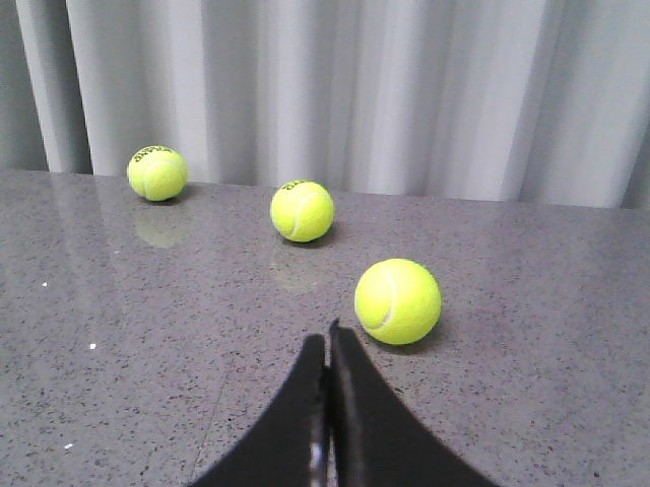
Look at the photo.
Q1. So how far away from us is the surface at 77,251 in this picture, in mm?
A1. 506 millimetres

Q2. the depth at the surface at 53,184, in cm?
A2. 65.6 centimetres

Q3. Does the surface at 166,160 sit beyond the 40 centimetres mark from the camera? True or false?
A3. true

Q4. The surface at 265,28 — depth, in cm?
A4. 61.7 centimetres

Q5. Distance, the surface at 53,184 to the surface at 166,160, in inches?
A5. 7.0 inches

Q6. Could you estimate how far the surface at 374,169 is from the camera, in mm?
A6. 679 millimetres

